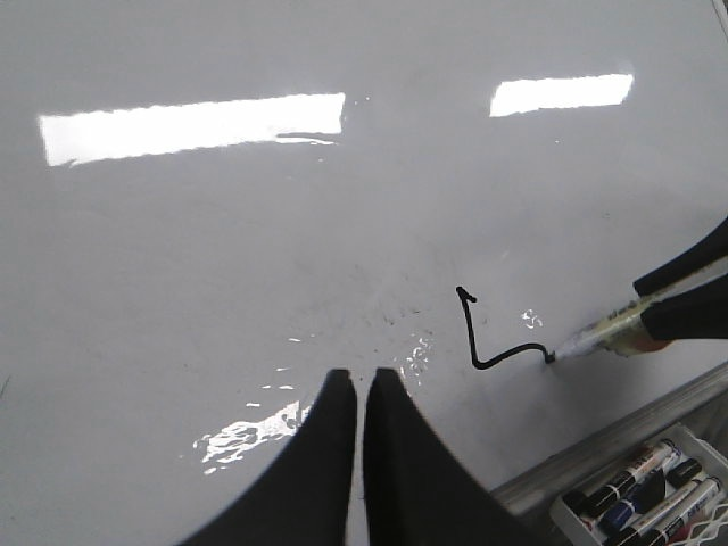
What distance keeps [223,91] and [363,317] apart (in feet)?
0.472

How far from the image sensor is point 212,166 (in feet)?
0.946

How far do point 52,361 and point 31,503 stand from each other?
54 mm

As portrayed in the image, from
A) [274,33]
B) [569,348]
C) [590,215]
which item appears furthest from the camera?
[590,215]

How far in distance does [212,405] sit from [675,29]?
0.551 meters

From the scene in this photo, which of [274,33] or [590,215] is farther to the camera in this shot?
[590,215]

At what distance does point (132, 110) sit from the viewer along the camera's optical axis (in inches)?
10.87

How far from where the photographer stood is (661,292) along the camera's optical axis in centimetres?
31.6

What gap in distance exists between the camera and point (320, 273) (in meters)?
0.303

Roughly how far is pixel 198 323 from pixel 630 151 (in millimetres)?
378

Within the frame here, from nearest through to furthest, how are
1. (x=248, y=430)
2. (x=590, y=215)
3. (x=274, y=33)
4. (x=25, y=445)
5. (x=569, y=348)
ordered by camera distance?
(x=25, y=445) < (x=248, y=430) < (x=274, y=33) < (x=569, y=348) < (x=590, y=215)

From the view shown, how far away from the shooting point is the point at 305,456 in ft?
0.259

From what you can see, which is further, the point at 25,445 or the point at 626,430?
the point at 626,430

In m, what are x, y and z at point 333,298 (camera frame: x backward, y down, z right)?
(-0.304, 0.026, -0.017)

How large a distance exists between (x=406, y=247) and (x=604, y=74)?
0.879 feet

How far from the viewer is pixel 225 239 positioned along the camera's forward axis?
0.283 meters

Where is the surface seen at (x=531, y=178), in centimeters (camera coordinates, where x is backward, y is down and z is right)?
(-40.4, -5.2, 12.0)

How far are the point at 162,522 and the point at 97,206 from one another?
141 millimetres

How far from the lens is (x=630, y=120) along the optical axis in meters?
0.478

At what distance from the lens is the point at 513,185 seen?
1.288 feet

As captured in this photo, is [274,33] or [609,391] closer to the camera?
[274,33]

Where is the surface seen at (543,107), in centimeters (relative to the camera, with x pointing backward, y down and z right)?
(-42.7, -10.8, 13.5)

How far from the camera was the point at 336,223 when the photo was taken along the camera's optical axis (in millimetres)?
316
